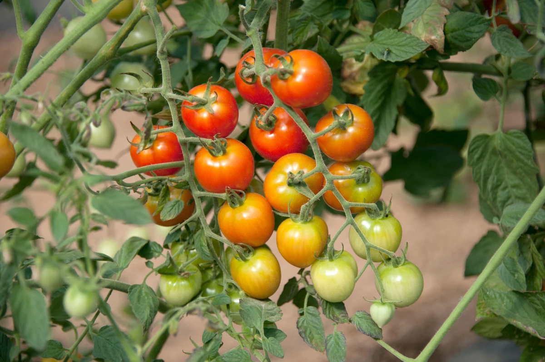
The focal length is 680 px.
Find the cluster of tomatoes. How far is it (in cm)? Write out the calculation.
Position in the image: (279, 185)
Endpoints: (205, 85), (375, 307)
Size in pixels = sqrt((375 - 205)^2 + (307 - 85)^2) = 280 px
Real size ≈ 20.5 cm
Distance = focal length * real size / size in pixels = 680 * 20.5 / 280 = 49.8 cm
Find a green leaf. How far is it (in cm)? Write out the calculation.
Position in the image: (503, 168)
Endpoints: (491, 135), (514, 201)
Size in pixels = sqrt((514 - 491)^2 + (201 - 135)^2) = 70 px
Real size ≈ 6.4 cm
Distance = focal length * real size / size in pixels = 680 * 6.4 / 70 = 62.2 cm
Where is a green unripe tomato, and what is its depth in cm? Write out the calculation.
Position in the image: (375, 235)
Endpoints: (348, 238), (401, 232)
Size in pixels = sqrt((401 - 348)^2 + (238 - 232)^2) = 53 px
Real size ≈ 3.9 cm
Distance = focal length * real size / size in pixels = 680 * 3.9 / 53 = 50.0 cm
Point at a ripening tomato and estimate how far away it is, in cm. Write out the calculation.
Position in the image: (303, 80)
Endpoints: (280, 99), (326, 61)
Size in pixels = sqrt((326 - 280)^2 + (99 - 61)^2) = 60 px
Real size ≈ 3.9 cm
Distance = focal length * real size / size in pixels = 680 * 3.9 / 60 = 44.2 cm
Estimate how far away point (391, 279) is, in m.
0.485
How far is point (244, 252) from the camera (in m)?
0.515
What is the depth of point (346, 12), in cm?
61.5
